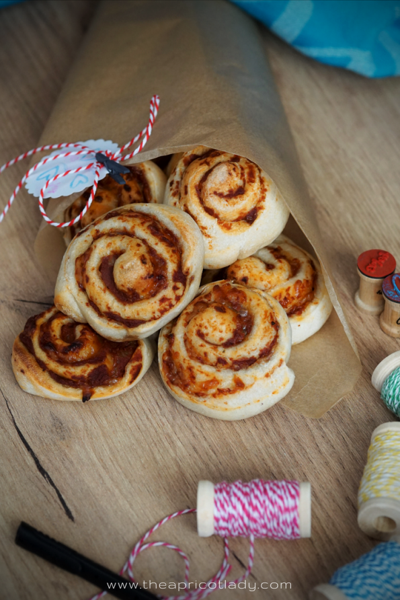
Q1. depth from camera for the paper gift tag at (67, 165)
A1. 41.0 centimeters.

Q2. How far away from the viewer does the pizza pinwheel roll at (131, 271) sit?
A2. 35.8 centimeters.

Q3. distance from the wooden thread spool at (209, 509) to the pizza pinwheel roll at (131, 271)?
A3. 10.9 centimeters.

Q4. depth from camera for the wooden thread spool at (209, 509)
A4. 33.2 centimeters.

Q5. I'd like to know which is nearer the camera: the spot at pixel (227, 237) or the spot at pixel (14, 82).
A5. The spot at pixel (227, 237).

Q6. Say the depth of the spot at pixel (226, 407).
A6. 35.7 centimeters.

